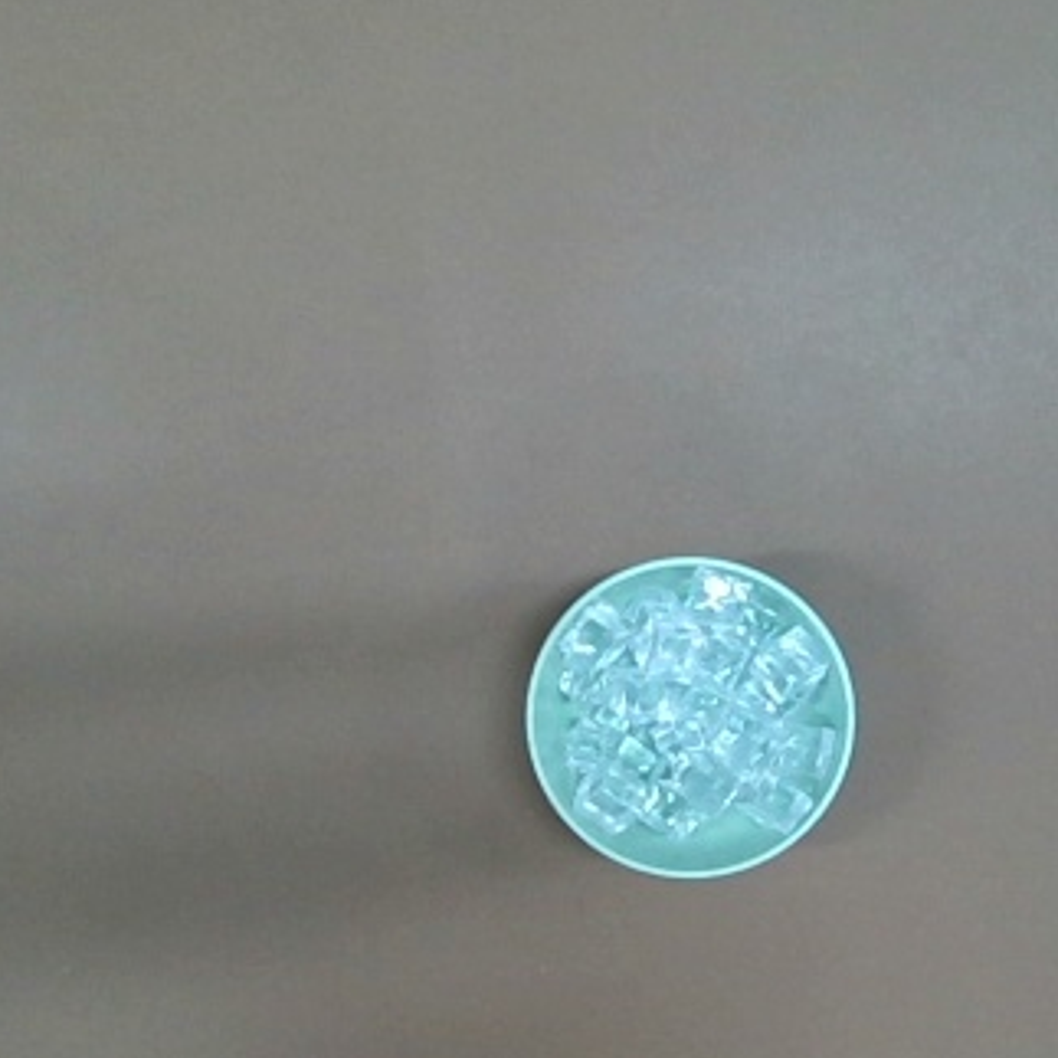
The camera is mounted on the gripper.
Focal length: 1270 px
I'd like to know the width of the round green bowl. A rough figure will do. 14 cm
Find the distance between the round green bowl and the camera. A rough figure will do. 54 cm
